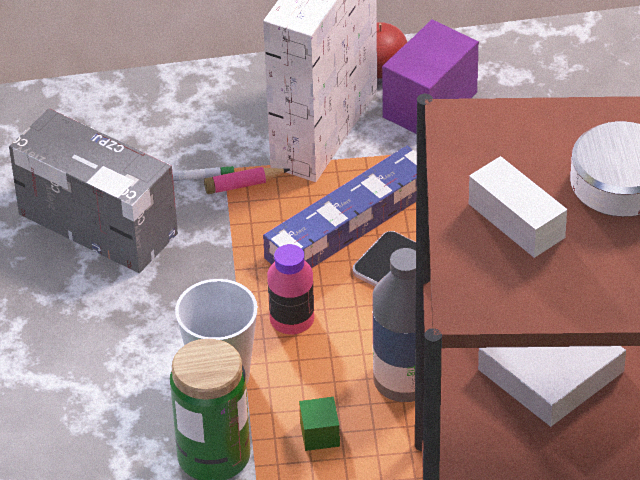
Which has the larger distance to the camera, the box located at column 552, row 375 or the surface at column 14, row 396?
The surface at column 14, row 396.
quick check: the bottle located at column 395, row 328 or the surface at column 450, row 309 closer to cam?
The surface at column 450, row 309.
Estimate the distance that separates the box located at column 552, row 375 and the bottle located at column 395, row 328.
Roughly 0.29 metres.
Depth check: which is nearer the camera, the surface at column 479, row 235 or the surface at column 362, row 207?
The surface at column 479, row 235.
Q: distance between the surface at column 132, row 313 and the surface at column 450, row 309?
Roughly 0.71 metres.
